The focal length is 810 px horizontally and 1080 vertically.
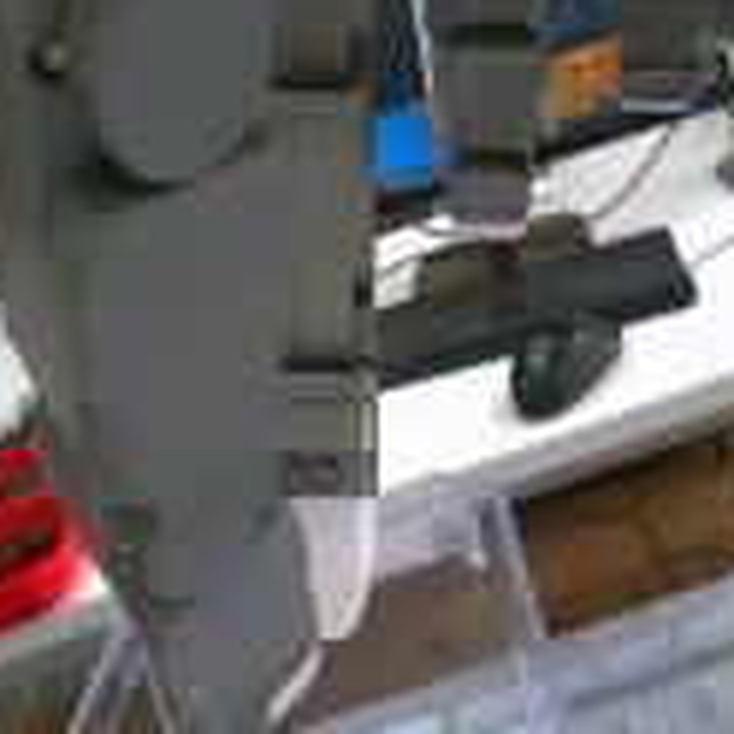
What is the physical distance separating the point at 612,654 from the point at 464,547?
0.213 ft

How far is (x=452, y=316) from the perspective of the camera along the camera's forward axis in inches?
30.46

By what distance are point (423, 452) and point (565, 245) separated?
0.36 m

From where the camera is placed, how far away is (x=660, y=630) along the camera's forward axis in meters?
0.25

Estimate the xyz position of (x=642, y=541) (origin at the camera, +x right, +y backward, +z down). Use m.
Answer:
(0.607, -1.747, 0.291)

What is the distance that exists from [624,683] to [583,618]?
1.47 m

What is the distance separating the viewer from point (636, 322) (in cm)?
65.6

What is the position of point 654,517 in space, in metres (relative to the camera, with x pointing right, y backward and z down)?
(0.654, -1.802, 0.260)

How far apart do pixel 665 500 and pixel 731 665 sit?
1.71m

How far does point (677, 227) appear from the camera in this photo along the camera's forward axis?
82.8 cm

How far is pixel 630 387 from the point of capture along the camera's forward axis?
22.15 inches

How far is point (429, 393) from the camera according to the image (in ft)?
2.23

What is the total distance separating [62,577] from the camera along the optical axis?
1.871 ft

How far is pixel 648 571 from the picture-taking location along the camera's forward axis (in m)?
1.67

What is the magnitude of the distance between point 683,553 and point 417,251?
94.4 cm

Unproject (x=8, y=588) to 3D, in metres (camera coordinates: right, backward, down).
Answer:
(-0.234, -0.555, 0.110)

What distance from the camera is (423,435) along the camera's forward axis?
614mm

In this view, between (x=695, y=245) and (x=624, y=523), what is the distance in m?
1.14
